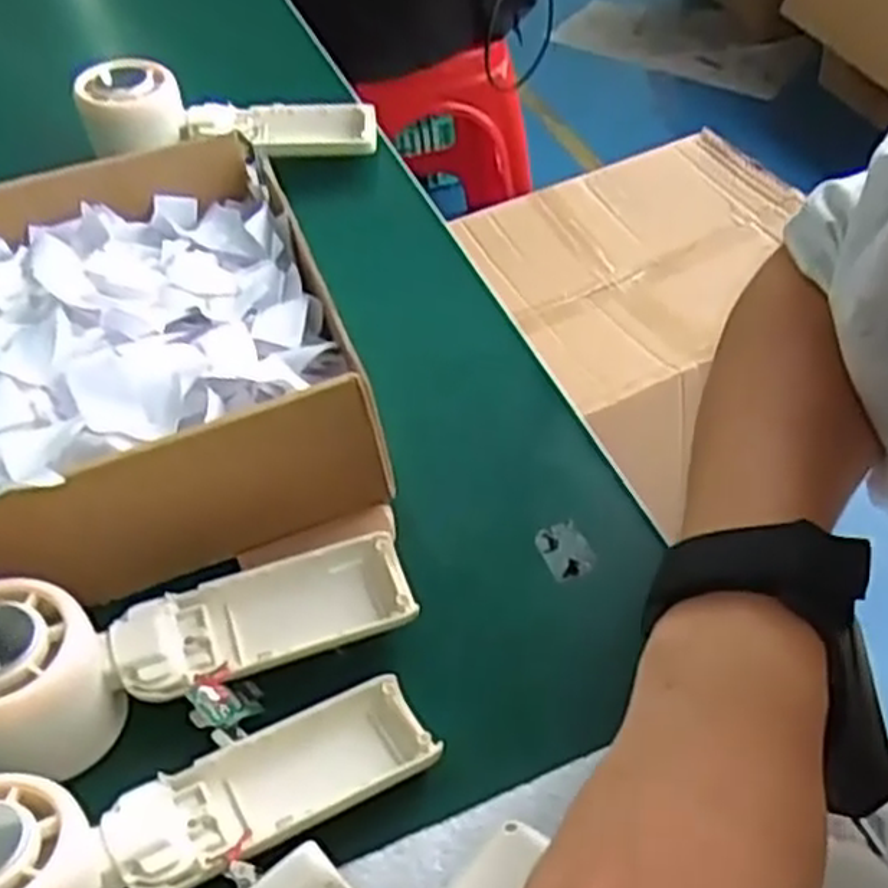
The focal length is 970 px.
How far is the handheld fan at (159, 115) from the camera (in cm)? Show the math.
Edges: (76, 110), (375, 110)
Actual size: about 17.8 cm
Size in the image = 375 - 76 = 299 px
Depth = focal length * actual size / size in the image = 970 * 17.8 / 299 = 57.7 cm
